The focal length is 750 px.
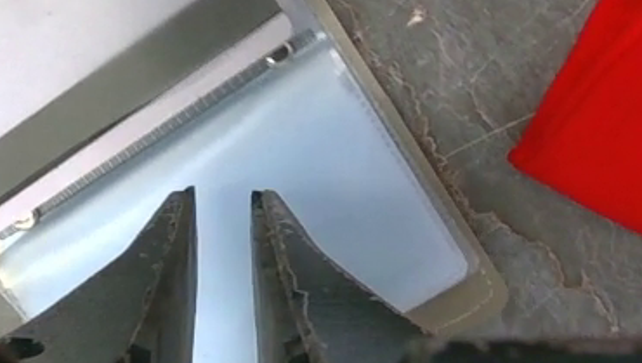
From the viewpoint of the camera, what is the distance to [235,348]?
7.45 inches

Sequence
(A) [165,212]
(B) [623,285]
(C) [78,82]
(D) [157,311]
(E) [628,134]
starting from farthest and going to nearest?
(B) [623,285], (E) [628,134], (C) [78,82], (A) [165,212], (D) [157,311]

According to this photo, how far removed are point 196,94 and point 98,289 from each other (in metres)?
0.07

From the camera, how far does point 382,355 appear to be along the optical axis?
0.07 meters

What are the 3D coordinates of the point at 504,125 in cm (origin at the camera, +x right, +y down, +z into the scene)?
(4.2, -1.3, 18.0)

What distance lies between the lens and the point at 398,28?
172 millimetres

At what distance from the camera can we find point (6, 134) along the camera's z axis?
0.15 metres

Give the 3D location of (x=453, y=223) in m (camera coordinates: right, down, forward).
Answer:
(0.031, 0.010, 0.186)

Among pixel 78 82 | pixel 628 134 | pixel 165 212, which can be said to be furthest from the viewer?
pixel 628 134

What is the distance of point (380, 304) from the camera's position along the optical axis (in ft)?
0.30

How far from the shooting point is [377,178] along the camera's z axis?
0.581 ft

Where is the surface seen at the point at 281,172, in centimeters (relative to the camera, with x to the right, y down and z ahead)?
(-1.0, -0.2, 17.4)

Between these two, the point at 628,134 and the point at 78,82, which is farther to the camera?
the point at 628,134

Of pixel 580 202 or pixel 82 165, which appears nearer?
pixel 82 165

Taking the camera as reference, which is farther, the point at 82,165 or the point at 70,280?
the point at 70,280

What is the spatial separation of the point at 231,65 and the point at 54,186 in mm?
46

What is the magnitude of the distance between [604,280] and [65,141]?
13.2cm

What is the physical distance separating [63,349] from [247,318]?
11.7cm

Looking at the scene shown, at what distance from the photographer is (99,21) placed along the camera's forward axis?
0.472ft

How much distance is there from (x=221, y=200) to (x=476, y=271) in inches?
2.55

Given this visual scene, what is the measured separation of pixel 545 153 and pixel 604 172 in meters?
0.01

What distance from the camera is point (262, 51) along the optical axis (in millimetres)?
155

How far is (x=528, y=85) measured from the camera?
0.18 metres
